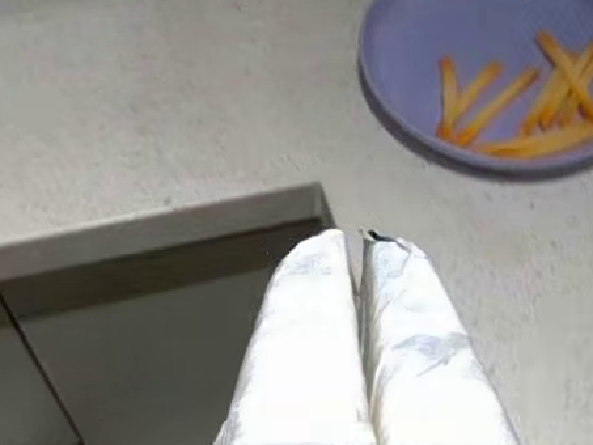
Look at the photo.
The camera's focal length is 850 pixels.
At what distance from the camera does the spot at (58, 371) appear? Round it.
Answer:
~64 cm
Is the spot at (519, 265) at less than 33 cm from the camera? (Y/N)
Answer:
N
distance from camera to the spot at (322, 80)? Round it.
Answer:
~61 cm
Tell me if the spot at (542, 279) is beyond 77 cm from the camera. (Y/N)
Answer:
N
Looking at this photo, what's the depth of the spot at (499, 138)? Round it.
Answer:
~58 cm
